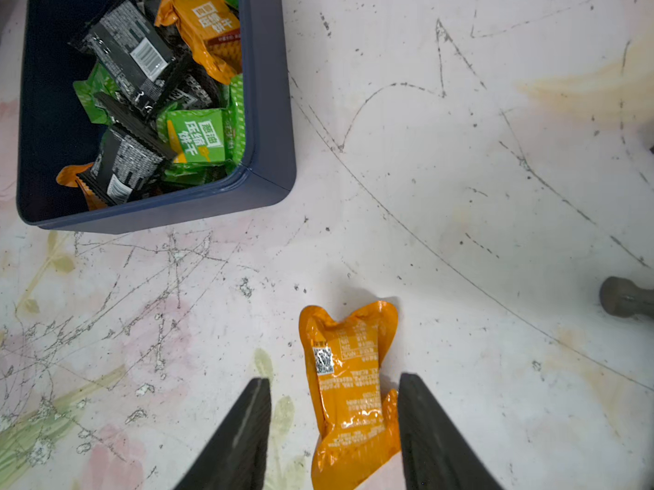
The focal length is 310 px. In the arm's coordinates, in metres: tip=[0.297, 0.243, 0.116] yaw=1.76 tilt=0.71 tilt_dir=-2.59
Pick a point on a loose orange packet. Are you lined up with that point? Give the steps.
Loose orange packet: pixel (347, 377)
Where the gripper would land, going straight down: (374, 346)
Offset right in the picture: about -0.013 m
Offset up in the picture: about -0.015 m
Picture right, in the arm's axes = (cos(yaw), sin(yaw)) = (cos(1.76), sin(1.76)) = (-0.188, 0.982)
Picture up, in the arm's axes = (-sin(yaw), cos(yaw)) = (-0.982, -0.188)
Move = offset right * picture right + offset up * picture up = -0.013 * (-0.188, 0.982) + (-0.015) * (-0.982, -0.188) = (0.017, -0.010) m
Target = tip + move = (0.297, 0.243) + (0.017, -0.010) = (0.314, 0.233) m
Distance to move = sqrt(0.017^2 + (-0.010)^2) = 0.01972 m
Lined up (within 0.02 m)? 0.01972 < 0.02, so yes
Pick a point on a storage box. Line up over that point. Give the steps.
Storage box: pixel (269, 112)
Where the gripper would land, going straight down: (374, 346)
Offset right in the picture: about -0.058 m
Offset up in the picture: about 0.125 m
Picture right, in the arm's axes = (cos(yaw), sin(yaw)) = (cos(1.76), sin(1.76)) = (-0.188, 0.982)
Picture up, in the arm's axes = (-sin(yaw), cos(yaw)) = (-0.982, -0.188)
Move = offset right * picture right + offset up * picture up = -0.058 * (-0.188, 0.982) + 0.125 * (-0.982, -0.188) = (-0.112, -0.080) m
Target = tip + move = (0.297, 0.243) + (-0.112, -0.080) = (0.185, 0.163) m
Distance to move = sqrt((-0.112)^2 + (-0.080)^2) = 0.138 m
Lined up before the move (within 0.02 m)? 0.138 >= 0.02, so no
